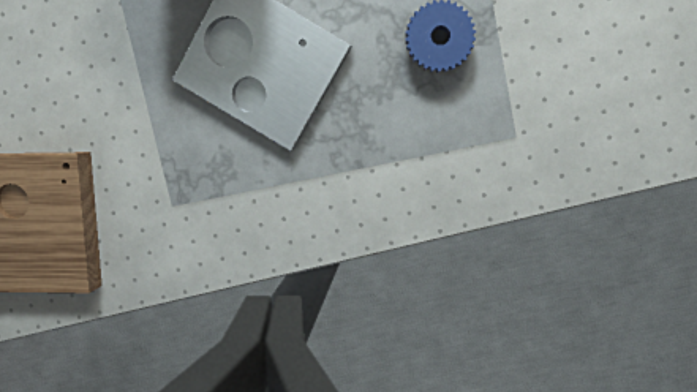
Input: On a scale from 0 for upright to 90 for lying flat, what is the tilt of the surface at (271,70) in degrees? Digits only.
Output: 90
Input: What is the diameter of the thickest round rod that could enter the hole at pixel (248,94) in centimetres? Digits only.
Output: 3
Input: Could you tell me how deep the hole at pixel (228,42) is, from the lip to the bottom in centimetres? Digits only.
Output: 1
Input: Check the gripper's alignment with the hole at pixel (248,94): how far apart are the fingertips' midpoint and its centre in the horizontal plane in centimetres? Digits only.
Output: 12
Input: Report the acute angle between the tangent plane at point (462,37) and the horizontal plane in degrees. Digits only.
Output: 0
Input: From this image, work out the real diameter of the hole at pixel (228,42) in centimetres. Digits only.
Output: 4
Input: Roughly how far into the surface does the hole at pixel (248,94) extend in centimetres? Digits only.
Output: 1
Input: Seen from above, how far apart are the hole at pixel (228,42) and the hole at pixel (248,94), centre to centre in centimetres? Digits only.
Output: 5
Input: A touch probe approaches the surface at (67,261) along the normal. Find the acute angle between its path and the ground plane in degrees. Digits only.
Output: 90
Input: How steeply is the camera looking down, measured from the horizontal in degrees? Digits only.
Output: 79
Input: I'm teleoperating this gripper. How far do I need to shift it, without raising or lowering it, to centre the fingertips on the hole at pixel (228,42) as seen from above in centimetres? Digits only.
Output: 16
